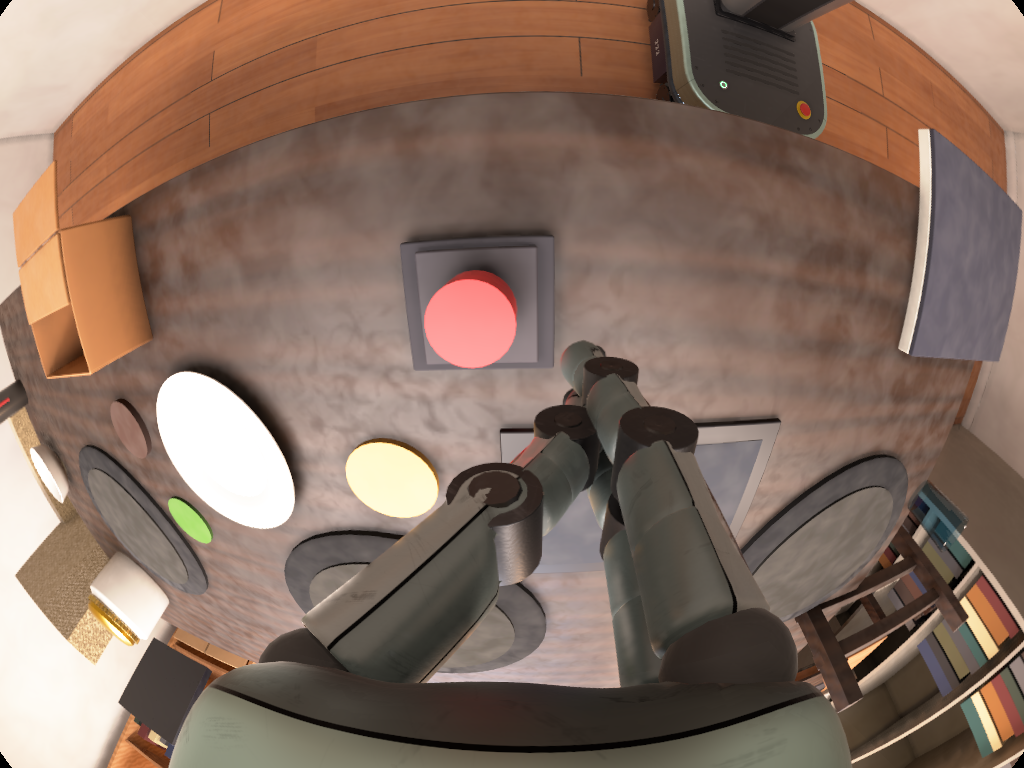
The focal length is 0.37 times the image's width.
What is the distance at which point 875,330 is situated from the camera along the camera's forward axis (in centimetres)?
27.1

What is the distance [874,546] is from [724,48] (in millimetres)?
1046

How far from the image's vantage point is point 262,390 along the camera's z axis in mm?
321

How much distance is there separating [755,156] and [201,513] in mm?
788

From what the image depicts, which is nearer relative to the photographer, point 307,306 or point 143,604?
point 307,306

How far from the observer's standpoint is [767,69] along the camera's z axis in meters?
0.515

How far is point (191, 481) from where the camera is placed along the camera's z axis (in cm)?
36.6

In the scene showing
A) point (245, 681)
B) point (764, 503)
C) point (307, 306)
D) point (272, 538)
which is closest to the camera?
point (245, 681)

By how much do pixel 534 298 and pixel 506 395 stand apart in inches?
3.55

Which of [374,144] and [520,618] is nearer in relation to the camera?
[374,144]

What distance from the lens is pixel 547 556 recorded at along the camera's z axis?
388 mm

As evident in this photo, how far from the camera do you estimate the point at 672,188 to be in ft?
0.783

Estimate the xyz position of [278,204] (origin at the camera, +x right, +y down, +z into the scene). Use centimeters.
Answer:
(-19.2, -14.7, 24.7)

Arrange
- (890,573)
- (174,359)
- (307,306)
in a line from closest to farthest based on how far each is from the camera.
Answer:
(307,306) < (174,359) < (890,573)

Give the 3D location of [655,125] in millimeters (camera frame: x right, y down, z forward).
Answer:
(105, -188, 219)

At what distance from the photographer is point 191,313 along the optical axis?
11.29 inches

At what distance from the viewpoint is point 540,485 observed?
0.249ft

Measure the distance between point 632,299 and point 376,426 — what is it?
247 mm

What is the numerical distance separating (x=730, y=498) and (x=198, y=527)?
742 millimetres

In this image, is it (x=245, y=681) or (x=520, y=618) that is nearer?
(x=245, y=681)

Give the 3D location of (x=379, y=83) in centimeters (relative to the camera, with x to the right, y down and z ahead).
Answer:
(-36.5, -82.8, 77.3)

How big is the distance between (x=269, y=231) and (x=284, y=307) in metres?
0.068

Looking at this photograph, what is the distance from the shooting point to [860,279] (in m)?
0.252
